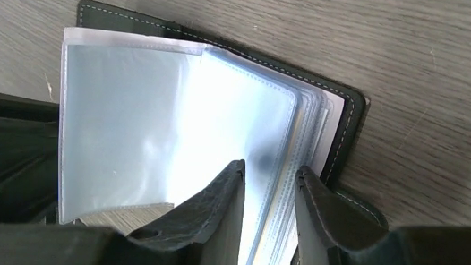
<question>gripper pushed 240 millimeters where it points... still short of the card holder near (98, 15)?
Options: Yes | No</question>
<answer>No</answer>
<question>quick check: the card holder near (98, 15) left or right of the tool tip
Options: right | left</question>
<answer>left</answer>
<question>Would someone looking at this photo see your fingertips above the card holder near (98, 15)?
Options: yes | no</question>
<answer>no</answer>
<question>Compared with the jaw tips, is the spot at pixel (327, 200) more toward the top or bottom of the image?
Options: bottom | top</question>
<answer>bottom</answer>
